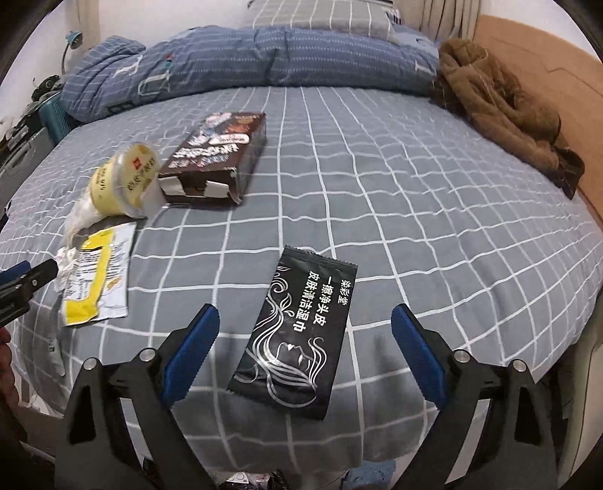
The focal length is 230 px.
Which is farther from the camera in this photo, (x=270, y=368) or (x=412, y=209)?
(x=412, y=209)

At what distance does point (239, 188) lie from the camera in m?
0.213

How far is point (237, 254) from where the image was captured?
7.22 inches

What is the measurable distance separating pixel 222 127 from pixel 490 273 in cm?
34.0

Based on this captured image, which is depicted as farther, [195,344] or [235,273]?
[235,273]

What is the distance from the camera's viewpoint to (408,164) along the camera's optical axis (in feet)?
0.972

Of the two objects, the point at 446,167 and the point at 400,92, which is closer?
the point at 446,167

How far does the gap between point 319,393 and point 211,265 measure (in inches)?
4.86

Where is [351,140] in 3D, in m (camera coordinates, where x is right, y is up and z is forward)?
(0.068, 0.163, 0.330)

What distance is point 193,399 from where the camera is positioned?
110 millimetres

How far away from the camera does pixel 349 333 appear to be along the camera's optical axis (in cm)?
14.9

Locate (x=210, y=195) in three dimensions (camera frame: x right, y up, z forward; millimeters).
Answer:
(-93, 48, 208)

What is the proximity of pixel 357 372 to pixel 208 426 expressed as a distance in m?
0.105

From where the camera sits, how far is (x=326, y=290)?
164 mm

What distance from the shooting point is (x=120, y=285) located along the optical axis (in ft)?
0.473

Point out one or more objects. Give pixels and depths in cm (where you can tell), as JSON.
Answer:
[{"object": "brown garment", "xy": [501, 109]}, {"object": "dark box", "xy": [222, 150], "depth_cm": 20.9}, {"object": "black sachet", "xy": [297, 335], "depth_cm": 13.8}, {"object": "bed", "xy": [395, 181], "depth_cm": 26.8}, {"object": "rolled blue duvet", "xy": [264, 60], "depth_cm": 53.3}]

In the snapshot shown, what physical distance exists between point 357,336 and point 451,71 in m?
0.852

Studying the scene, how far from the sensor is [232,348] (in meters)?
0.132
